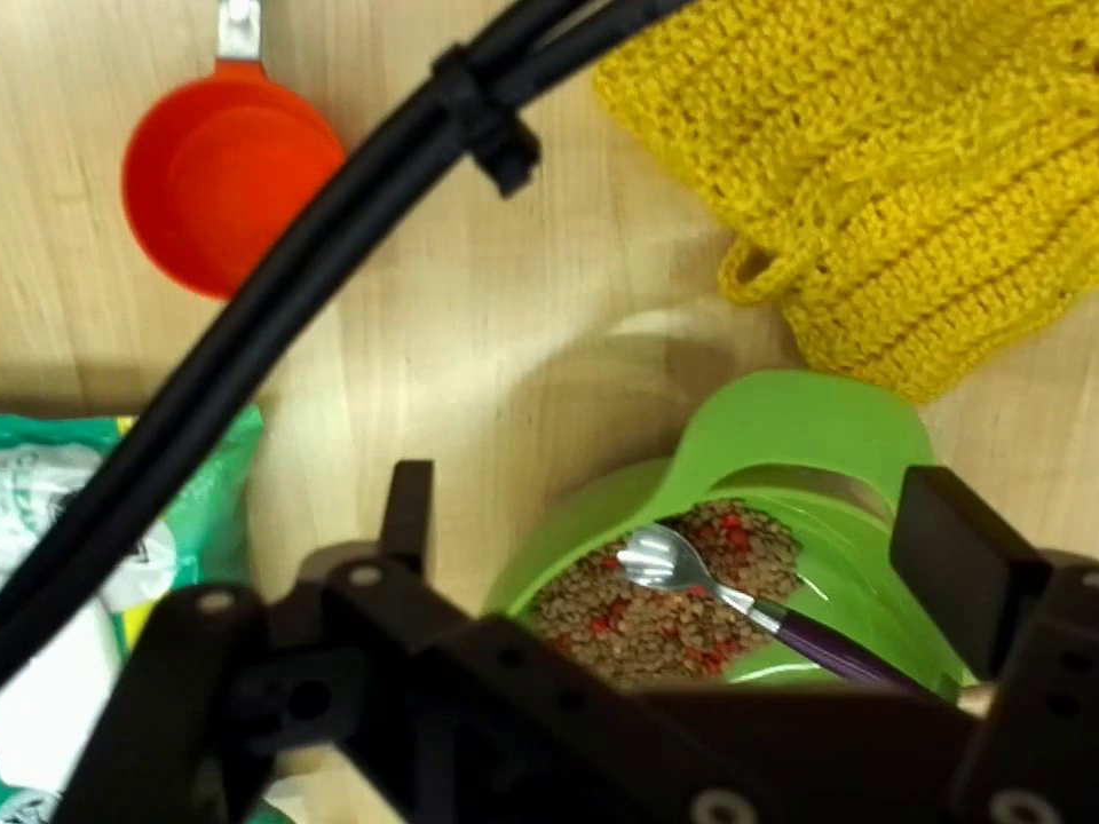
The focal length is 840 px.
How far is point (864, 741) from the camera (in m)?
0.088
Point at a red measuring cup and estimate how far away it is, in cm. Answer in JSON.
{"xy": [223, 190], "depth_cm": 30.2}
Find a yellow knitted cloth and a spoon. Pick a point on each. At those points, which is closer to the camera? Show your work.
Yellow knitted cloth: at (928, 193), depth ~ 30.5 cm
Spoon: at (813, 639), depth ~ 38.0 cm
Depths: 30.5 < 38.0
Answer: yellow knitted cloth
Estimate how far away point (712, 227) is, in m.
0.324
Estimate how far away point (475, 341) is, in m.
0.338
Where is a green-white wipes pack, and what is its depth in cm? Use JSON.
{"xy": [46, 688], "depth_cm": 33.4}
